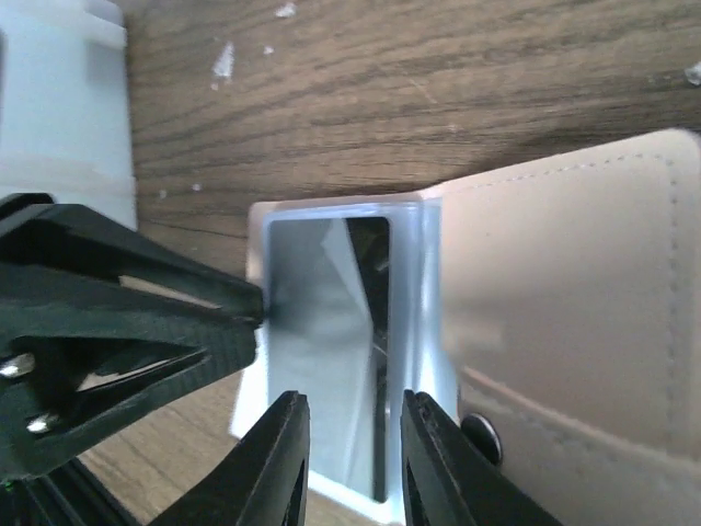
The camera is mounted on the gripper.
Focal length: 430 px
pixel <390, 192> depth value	5.5 inches.
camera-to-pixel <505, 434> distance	3.0 inches.
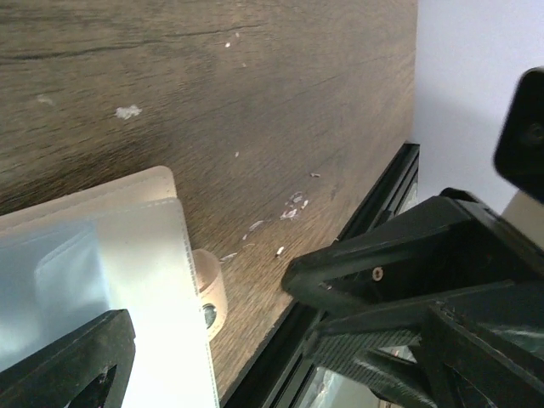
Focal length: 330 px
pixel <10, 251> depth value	3.1 inches.
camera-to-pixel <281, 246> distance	8.6 inches.
